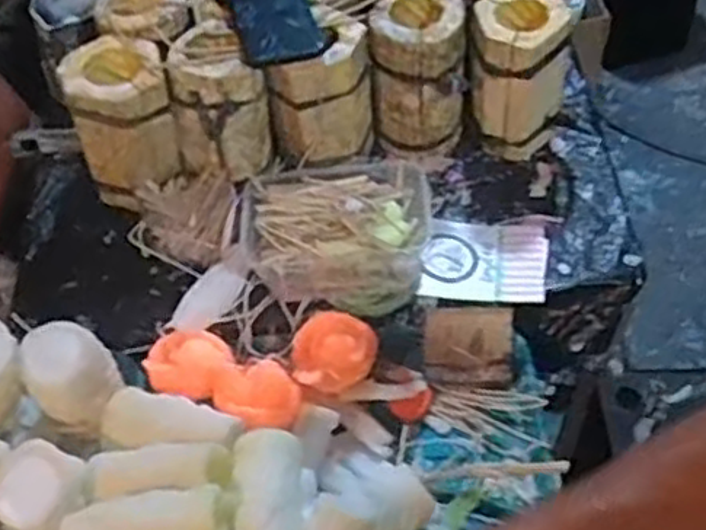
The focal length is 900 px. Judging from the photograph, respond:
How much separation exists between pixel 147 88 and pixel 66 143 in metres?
0.184

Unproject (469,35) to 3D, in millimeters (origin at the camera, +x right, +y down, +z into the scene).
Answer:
(112, -221, 858)

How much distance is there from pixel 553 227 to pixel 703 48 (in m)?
1.458

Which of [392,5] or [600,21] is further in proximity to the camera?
[600,21]

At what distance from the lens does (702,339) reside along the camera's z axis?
5.260 feet

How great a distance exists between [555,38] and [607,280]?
9.14 inches

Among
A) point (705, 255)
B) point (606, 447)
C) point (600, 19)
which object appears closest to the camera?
point (606, 447)

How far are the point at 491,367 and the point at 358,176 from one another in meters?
0.213

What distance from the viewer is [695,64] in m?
2.070

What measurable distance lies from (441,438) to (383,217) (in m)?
0.202

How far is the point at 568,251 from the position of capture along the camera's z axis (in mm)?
856

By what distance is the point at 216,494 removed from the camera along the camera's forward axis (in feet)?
2.140

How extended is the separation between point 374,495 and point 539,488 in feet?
0.495

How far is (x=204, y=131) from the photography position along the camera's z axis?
826 mm

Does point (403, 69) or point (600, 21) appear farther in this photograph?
point (600, 21)

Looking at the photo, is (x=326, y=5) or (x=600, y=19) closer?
(x=326, y=5)

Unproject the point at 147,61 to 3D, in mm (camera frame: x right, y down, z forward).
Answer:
(-189, -187, 830)

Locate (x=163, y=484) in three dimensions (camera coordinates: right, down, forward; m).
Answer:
(-0.140, 0.162, 0.675)

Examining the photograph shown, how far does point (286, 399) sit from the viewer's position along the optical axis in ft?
2.482

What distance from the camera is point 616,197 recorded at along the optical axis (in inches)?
34.96

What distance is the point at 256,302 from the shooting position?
2.690 ft

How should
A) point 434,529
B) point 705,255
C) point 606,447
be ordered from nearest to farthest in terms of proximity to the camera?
point 434,529 < point 606,447 < point 705,255

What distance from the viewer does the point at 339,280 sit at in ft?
2.591
